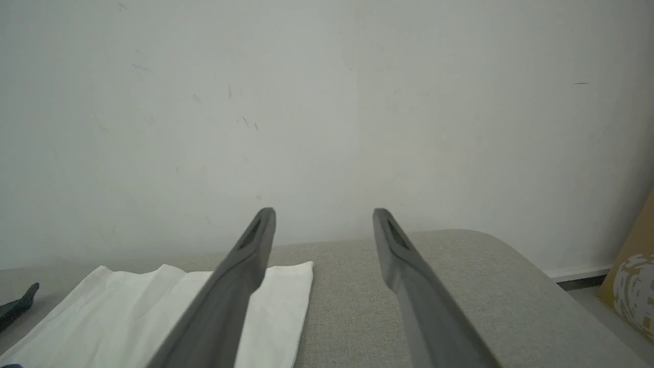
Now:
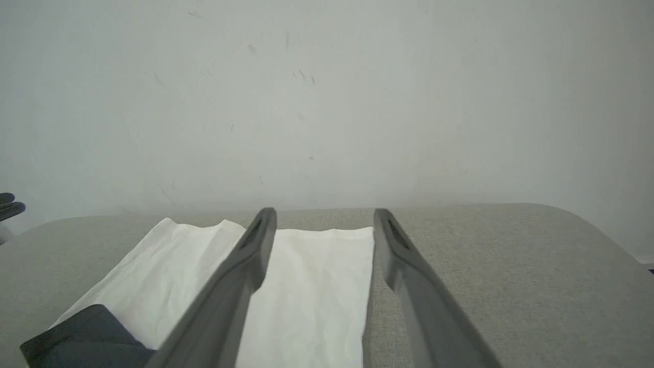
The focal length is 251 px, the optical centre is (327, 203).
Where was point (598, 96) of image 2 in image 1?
[501, 135]
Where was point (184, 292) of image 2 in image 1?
[112, 345]
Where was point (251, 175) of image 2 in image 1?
[198, 216]
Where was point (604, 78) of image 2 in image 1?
[504, 120]
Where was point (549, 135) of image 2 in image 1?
[466, 169]
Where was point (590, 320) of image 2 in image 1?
[500, 332]
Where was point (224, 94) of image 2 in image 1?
[168, 139]
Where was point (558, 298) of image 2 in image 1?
[473, 314]
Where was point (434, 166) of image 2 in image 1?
[373, 200]
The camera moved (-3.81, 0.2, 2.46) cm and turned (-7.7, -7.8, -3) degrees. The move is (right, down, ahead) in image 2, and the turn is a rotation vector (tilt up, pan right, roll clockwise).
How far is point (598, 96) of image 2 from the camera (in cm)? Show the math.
In image 1: (501, 135)
Lens distortion: too large to triangulate
Depth: about 40.9 cm
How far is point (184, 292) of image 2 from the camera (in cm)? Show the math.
In image 1: (112, 345)
Lens distortion: too large to triangulate
Depth: about 28.8 cm
